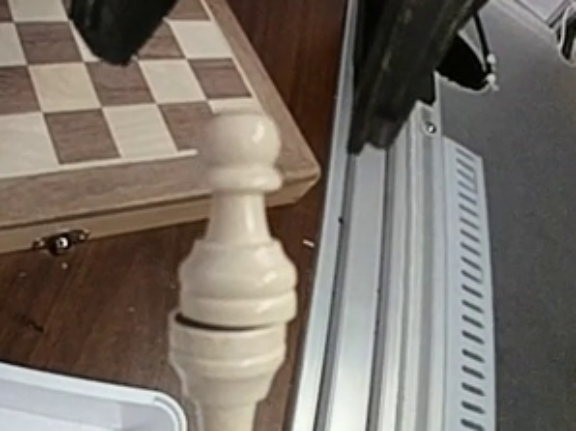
the spot at (37,250) camera depth - 271 mm
depth to the spot at (536,89) - 605 mm
the spot at (130,321) depth - 277 mm
more distant of the spot at (256,184) / the spot at (567,31) - the spot at (567,31)
